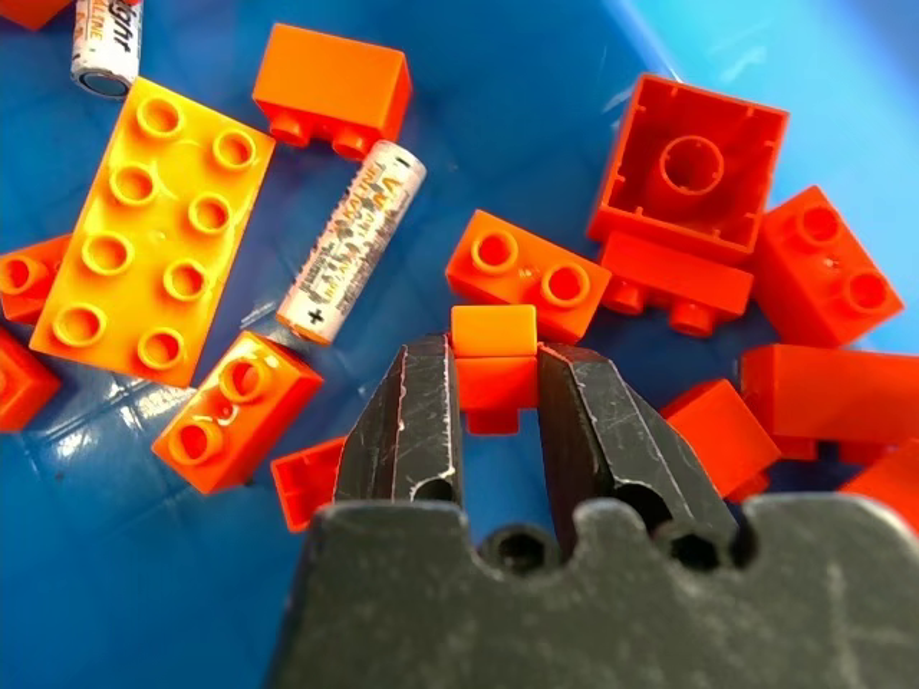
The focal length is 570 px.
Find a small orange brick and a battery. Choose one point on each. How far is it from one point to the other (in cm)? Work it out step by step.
Small orange brick: pixel (491, 349), depth ≈ 10.8 cm
Battery: pixel (352, 241), depth ≈ 12.5 cm
Gap across the image ≈ 3.8 cm
Depth gap = 12.5 - 10.8 = 1.7 cm
Distance = √(gap across the image² + depth gap²) = √(3.8² + 1.7²) = 4.2 cm
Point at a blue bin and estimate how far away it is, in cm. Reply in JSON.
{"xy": [603, 59], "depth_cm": 13.6}
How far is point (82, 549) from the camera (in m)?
0.132
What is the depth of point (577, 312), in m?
0.115
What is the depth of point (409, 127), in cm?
13.8
